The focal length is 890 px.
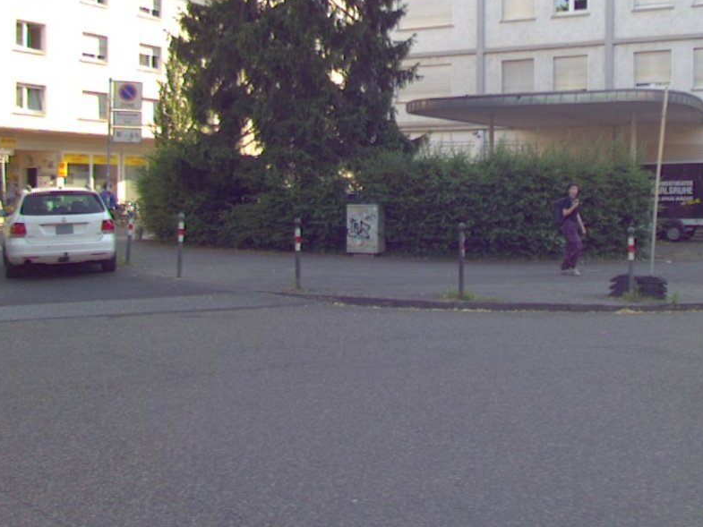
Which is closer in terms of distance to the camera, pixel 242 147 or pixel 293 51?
pixel 293 51

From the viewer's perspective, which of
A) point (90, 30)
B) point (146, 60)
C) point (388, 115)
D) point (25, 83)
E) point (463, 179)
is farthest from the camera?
point (146, 60)

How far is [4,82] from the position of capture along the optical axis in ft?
134

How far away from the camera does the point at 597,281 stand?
1452 centimetres

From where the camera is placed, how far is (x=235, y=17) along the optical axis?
21667mm

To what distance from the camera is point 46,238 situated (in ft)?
47.6

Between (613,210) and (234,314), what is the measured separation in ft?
35.9

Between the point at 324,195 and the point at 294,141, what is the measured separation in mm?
1874

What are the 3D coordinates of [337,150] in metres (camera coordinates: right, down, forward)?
(-0.31, -2.57, 20.80)

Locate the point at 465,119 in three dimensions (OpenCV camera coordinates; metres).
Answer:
(4.02, -4.94, 31.05)

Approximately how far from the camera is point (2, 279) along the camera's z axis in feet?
46.8

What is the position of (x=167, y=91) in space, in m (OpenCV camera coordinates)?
(-8.55, -7.81, 42.09)

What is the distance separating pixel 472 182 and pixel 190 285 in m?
7.59

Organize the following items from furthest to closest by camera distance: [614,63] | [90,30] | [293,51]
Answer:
[90,30] → [614,63] → [293,51]

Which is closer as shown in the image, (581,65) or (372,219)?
(372,219)

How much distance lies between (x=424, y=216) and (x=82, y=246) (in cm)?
733

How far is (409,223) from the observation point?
62.9 feet

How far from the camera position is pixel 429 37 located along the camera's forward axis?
3573 centimetres

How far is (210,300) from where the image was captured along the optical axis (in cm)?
1241

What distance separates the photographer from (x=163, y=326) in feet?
33.3

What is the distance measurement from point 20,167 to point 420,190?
31058 mm

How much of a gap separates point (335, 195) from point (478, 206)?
3.19 m

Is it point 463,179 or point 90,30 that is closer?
point 463,179
